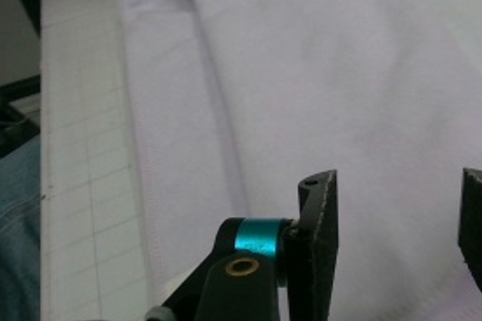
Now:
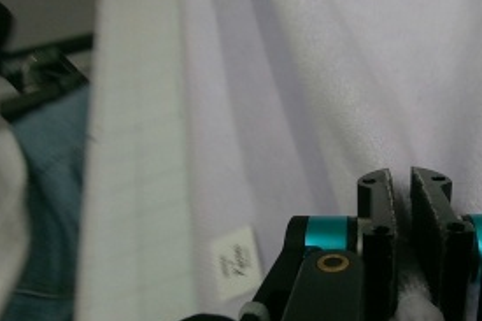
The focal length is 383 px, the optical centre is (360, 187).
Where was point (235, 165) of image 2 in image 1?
[185, 209]
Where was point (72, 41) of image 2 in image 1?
[15, 84]
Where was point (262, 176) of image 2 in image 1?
[209, 217]
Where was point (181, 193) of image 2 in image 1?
[135, 241]
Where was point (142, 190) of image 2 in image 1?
[97, 241]
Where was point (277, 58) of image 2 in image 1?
[218, 105]
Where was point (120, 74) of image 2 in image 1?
[67, 131]
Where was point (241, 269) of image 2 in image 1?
hidden
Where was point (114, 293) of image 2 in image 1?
out of view
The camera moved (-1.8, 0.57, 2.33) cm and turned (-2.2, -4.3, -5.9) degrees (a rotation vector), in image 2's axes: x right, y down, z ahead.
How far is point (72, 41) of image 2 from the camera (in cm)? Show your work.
Same point in image 1: (15, 84)
Lens distortion: small
With the camera's turn undone = (15, 84) rotated by (2.2, 4.3, 5.9) degrees = (72, 43)
Parallax in y = 43 - 41 = 2 px, too small to triangulate
Depth by eye ≈ 118.2 cm
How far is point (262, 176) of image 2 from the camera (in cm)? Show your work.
Same point in image 1: (209, 217)
Lens distortion: small
With the camera's turn undone = (209, 217) rotated by (2.2, 4.3, 5.9) degrees = (240, 188)
Parallax in x = 240 - 262 = -22 px
Pixels from centre = 240 - 360 = -120 px
Depth = (focal length × move right - pixels from centre × move ahead) / parallax = (383 × (-1.8) - (-120) × 2.33) / (-22) = (-689.4 - (-279.6)) / (-22) = -409.8 / (-22) = 18.6 cm
